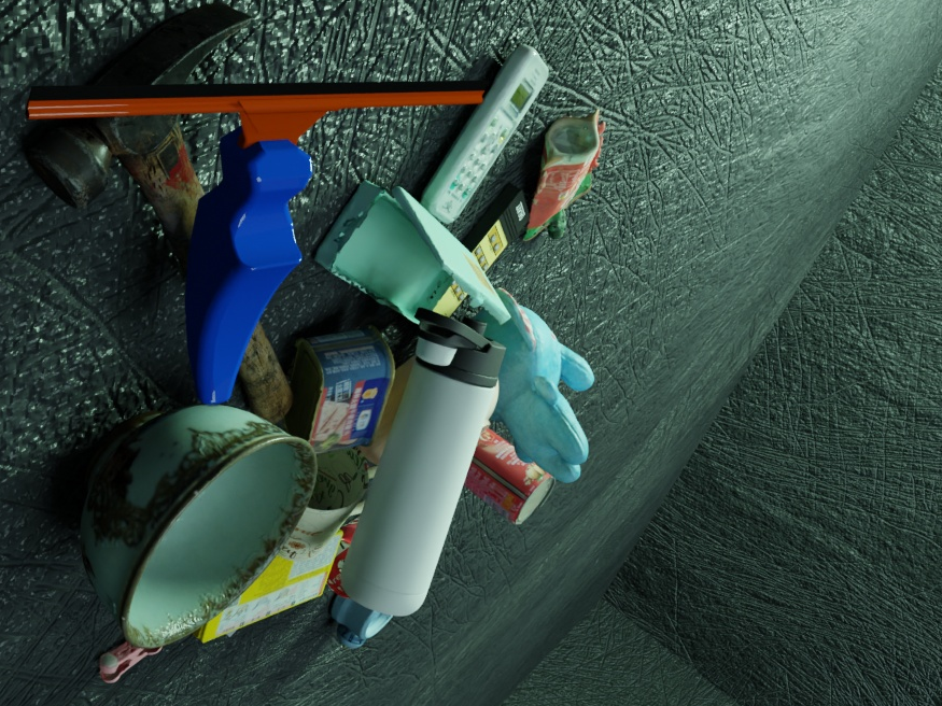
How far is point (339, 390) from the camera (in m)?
0.702
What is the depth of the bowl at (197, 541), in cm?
61.5
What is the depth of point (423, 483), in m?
0.705
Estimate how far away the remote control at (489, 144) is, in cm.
71.6
